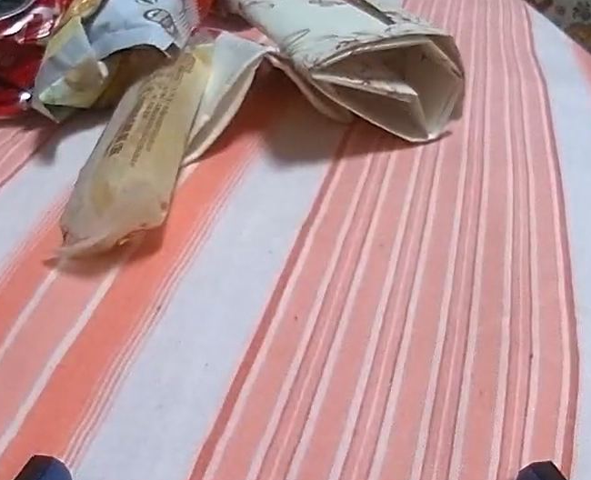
Q1. Is the spot at pixel (449, 344) at a shallower depth than the spot at pixel (190, 213)?
A1. yes

Q2. What is the distance between the spot at pixel (190, 213) and the spot at pixel (341, 290), measured point to point?
A2. 55 millimetres

Q3. What's the range from the camera to the spot at pixel (341, 290)?
A3. 149 millimetres

Q4. Estimate how far from the lens the spot at pixel (375, 111) is.
A4. 189 millimetres

Q5. Which one is deeper in the image, the spot at pixel (134, 167) or the spot at pixel (136, 455)?
A5. the spot at pixel (134, 167)

